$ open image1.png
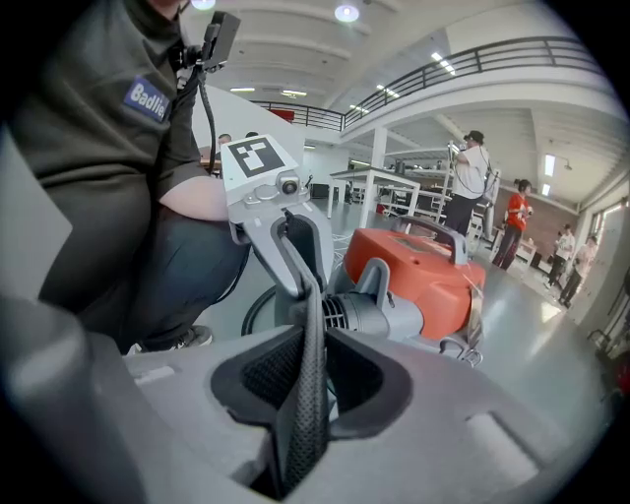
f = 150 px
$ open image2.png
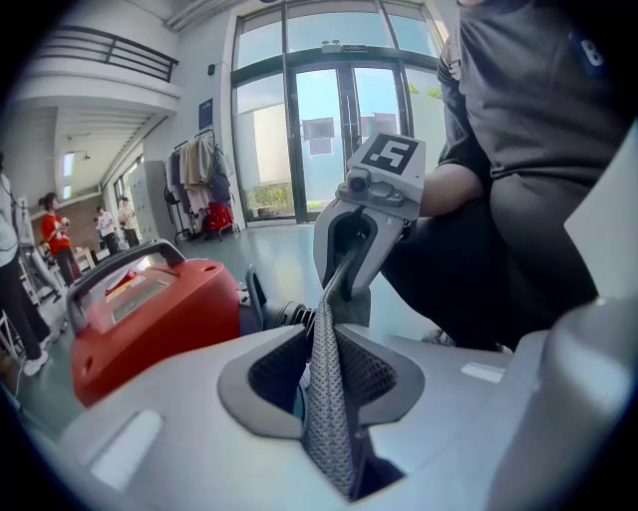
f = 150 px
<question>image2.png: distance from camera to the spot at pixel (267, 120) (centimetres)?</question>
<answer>150 cm.</answer>
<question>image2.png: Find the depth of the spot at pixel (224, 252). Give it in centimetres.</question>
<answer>125 cm.</answer>
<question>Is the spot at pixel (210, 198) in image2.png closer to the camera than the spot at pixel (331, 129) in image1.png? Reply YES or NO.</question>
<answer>YES.</answer>
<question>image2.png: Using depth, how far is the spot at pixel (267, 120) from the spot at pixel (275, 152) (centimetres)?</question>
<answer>47 cm.</answer>
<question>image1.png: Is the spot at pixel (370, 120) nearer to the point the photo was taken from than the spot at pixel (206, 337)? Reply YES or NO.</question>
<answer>NO.</answer>
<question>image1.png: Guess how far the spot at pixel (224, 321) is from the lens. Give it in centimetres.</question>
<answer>45 cm.</answer>
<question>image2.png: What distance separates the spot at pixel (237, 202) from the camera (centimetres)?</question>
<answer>184 cm.</answer>
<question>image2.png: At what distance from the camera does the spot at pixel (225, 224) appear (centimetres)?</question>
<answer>159 cm.</answer>
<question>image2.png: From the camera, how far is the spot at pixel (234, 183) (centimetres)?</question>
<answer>177 cm.</answer>
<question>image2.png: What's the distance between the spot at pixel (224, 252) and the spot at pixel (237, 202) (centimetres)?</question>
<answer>93 cm.</answer>
